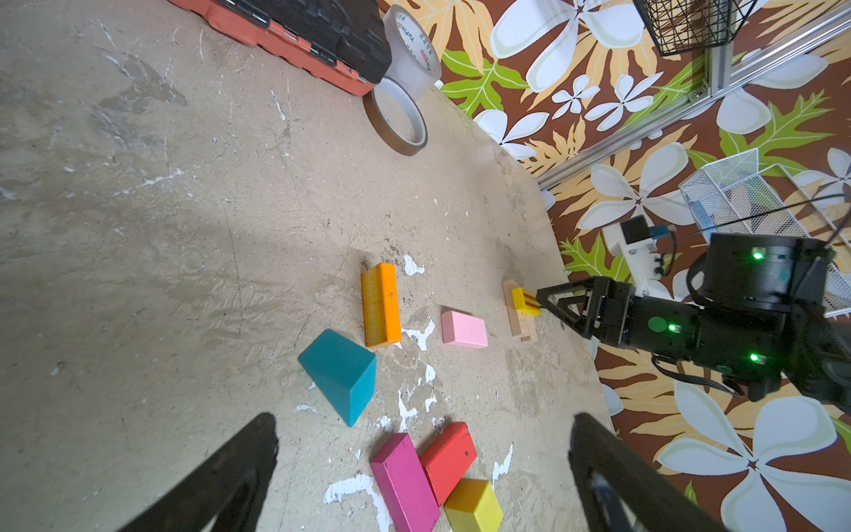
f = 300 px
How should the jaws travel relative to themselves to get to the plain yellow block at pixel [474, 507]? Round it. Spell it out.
right by two inches, down by seven inches, forward by two inches
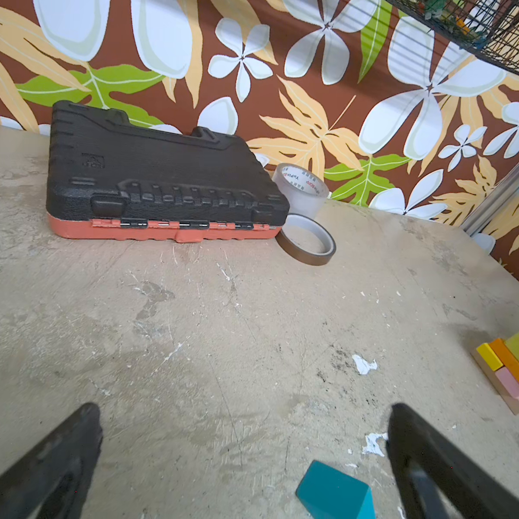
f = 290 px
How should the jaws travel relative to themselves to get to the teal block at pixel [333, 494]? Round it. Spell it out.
right by two inches, down by five inches, forward by two inches
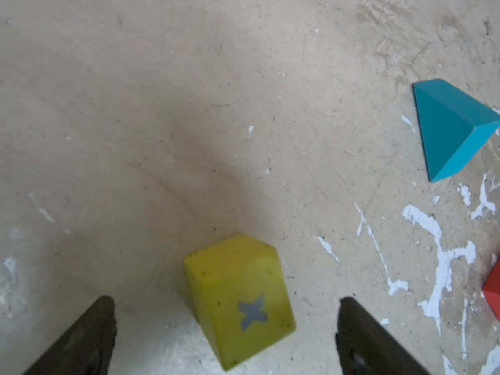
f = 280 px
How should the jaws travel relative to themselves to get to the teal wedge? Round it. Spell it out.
right by five inches, up by one inch, forward by three inches
